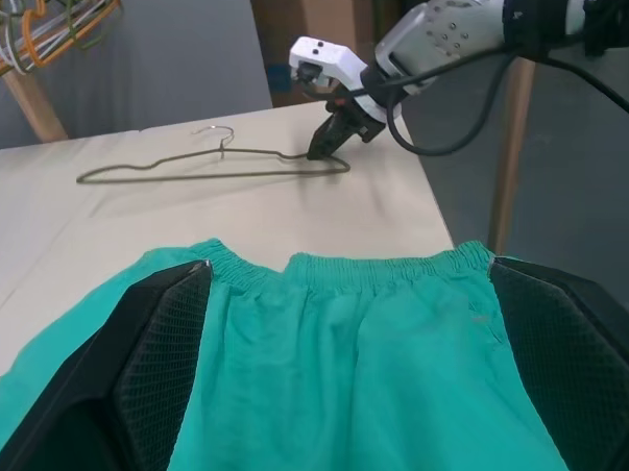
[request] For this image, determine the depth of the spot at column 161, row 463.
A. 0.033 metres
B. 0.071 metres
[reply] B. 0.071 metres
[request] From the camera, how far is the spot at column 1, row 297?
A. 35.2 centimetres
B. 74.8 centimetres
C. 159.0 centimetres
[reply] A. 35.2 centimetres
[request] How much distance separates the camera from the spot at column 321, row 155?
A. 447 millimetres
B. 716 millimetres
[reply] A. 447 millimetres
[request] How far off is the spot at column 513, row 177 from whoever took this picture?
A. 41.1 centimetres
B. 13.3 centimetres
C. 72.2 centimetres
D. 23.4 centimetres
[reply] C. 72.2 centimetres
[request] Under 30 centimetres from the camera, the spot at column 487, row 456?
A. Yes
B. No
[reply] A. Yes
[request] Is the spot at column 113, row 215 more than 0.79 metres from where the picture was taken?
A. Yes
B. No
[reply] B. No
